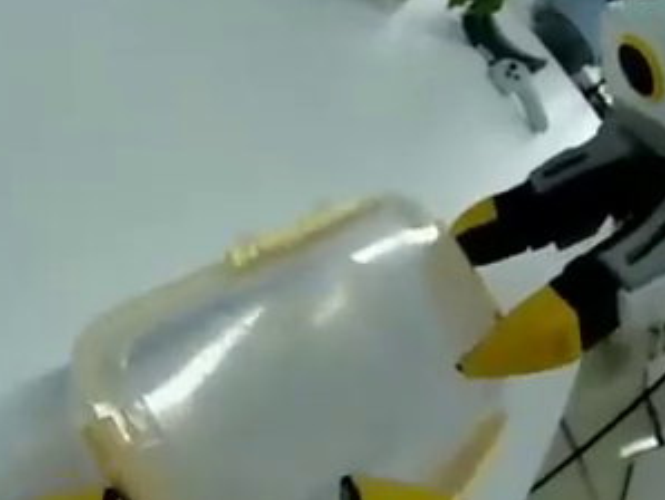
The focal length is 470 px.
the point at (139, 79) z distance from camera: 25.1cm.
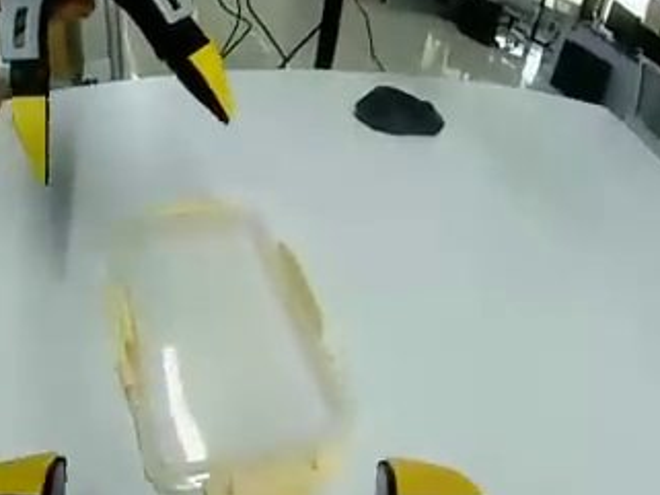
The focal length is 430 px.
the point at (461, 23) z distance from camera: 422.3cm.
